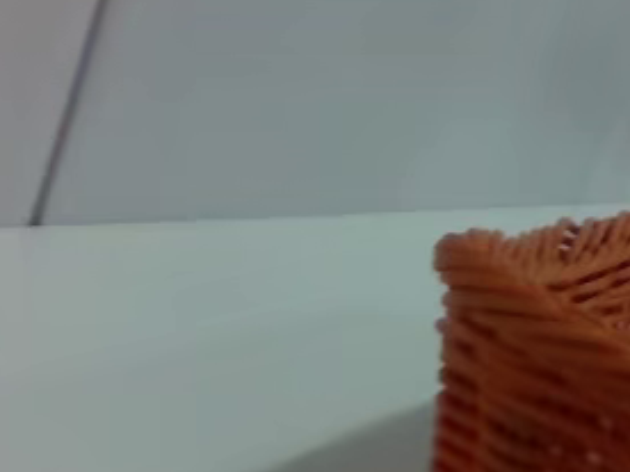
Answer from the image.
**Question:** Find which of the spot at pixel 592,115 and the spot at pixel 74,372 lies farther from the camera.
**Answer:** The spot at pixel 592,115.

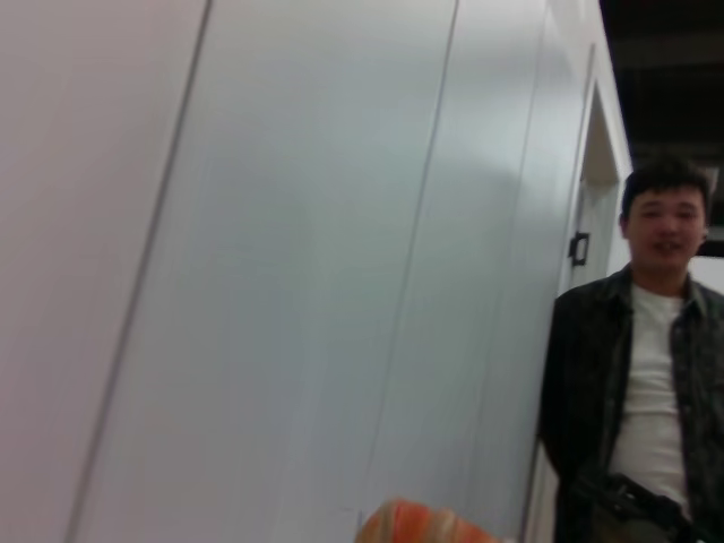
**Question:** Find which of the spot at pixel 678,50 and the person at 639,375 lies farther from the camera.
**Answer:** The spot at pixel 678,50.

